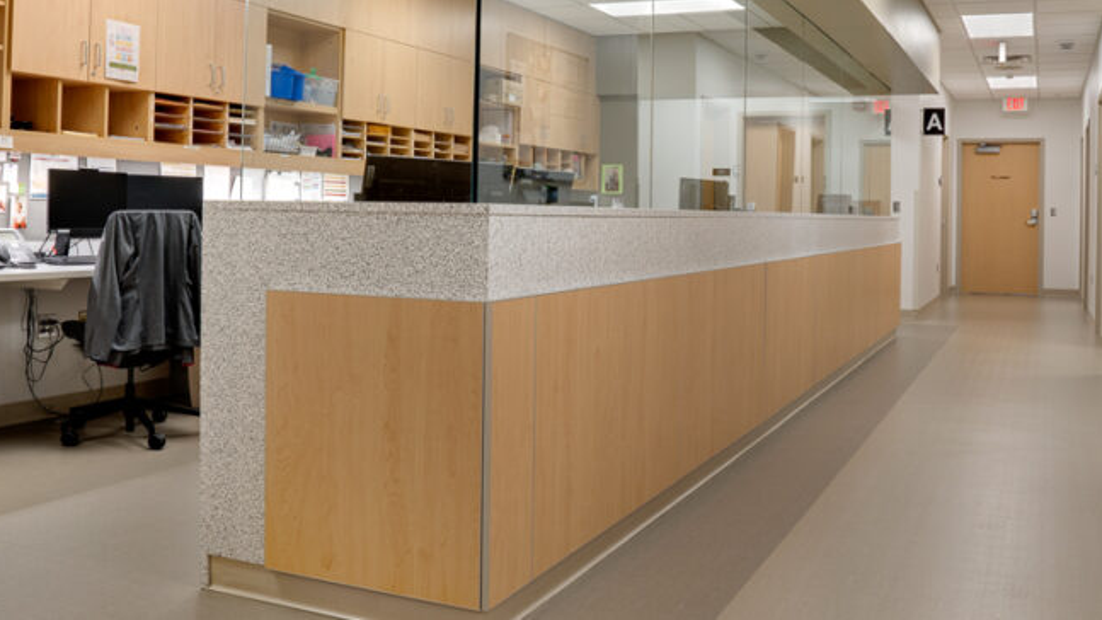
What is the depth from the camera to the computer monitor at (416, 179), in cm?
284.8
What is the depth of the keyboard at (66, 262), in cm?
477.0
